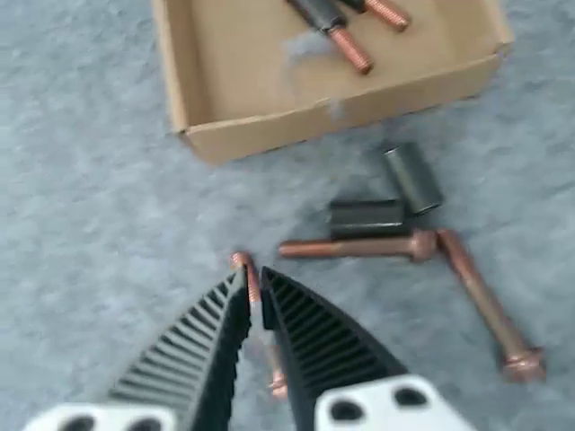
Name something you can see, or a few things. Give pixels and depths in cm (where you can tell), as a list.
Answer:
- cardboard box (341, 108): 18.2 cm
- copper bolt (252, 285)

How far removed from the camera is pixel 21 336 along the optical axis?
8.48 inches

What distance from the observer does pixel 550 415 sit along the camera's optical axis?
0.558 ft

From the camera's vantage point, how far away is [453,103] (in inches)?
7.59

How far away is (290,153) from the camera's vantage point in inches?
8.10

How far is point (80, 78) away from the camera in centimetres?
22.8

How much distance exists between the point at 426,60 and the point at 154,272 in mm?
173

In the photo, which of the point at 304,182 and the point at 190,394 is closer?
the point at 190,394

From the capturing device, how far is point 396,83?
0.569ft

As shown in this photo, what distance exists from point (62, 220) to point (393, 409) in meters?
0.210

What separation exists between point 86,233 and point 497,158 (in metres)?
0.209

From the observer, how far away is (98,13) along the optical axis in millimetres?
231

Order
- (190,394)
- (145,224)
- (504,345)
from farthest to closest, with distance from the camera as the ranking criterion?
1. (145,224)
2. (504,345)
3. (190,394)

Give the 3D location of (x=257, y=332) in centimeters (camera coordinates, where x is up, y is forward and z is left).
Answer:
(-5.4, 19.3, 1.5)

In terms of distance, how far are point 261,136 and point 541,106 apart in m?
0.129

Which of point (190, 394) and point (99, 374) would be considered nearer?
point (190, 394)

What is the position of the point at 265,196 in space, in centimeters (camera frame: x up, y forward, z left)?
(1.1, 20.5, 1.2)

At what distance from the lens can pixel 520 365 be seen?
0.170 meters
